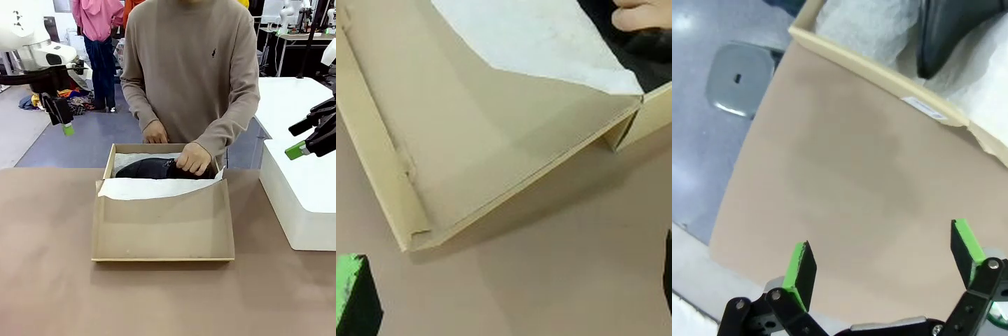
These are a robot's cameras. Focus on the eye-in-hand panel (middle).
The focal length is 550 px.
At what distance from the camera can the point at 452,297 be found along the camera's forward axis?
58.3cm

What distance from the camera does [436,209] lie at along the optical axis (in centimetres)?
60.4

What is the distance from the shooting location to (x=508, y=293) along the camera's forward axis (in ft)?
1.88

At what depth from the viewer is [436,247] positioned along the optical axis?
0.60 meters

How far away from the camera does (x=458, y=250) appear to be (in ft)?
1.96

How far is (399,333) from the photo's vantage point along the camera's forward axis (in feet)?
1.90

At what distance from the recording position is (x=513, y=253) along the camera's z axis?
0.58 metres

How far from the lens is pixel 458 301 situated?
1.902 ft

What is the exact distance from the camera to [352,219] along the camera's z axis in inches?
24.79

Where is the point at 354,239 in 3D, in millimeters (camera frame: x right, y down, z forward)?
(-173, 84, 621)
